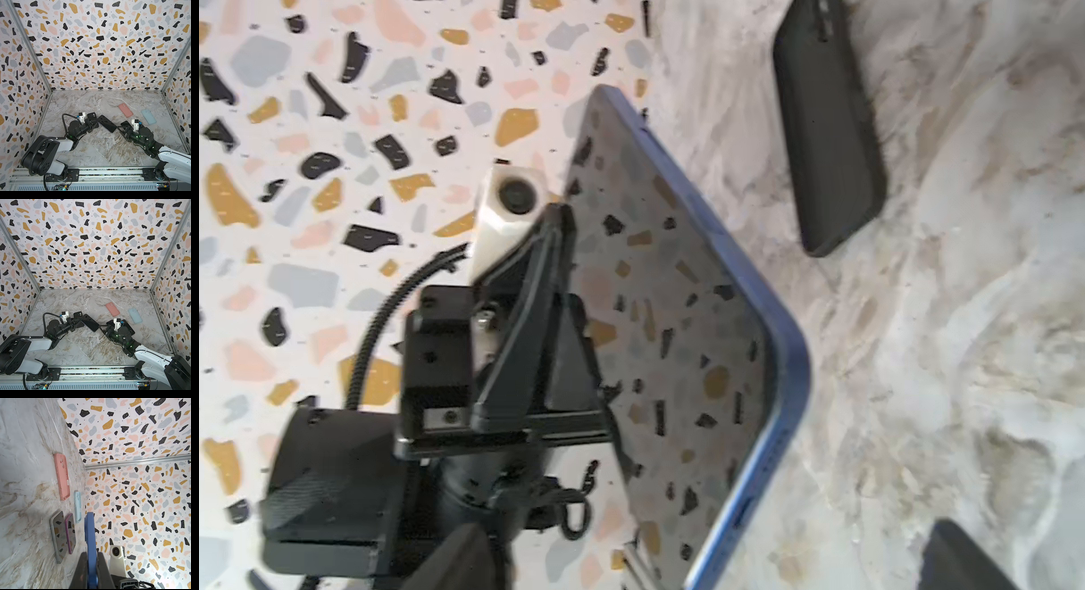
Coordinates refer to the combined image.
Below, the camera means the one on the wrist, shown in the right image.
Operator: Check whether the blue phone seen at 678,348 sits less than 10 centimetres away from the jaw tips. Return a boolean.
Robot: True
